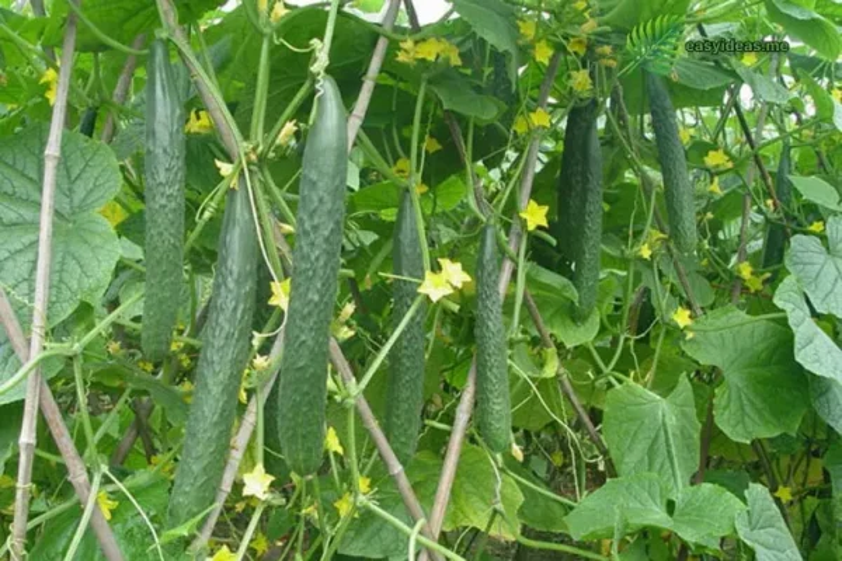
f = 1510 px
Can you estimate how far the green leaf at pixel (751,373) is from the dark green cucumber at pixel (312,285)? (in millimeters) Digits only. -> 636
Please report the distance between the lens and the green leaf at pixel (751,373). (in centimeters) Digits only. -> 153.8
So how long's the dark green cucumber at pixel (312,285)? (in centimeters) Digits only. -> 27.9
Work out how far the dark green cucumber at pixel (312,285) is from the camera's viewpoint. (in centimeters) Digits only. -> 106.3
